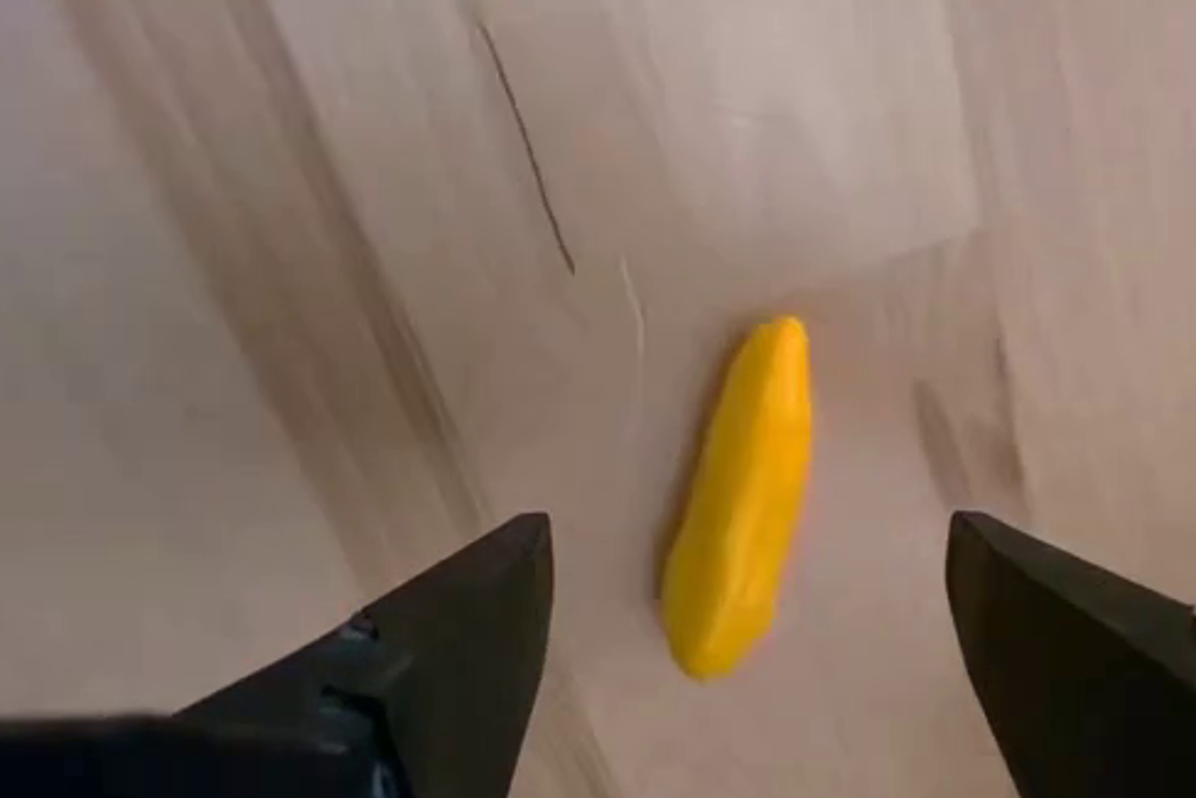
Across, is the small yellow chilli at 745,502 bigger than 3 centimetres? no
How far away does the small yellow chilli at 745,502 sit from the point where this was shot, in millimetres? around 134 millimetres
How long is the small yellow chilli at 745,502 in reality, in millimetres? around 65 millimetres
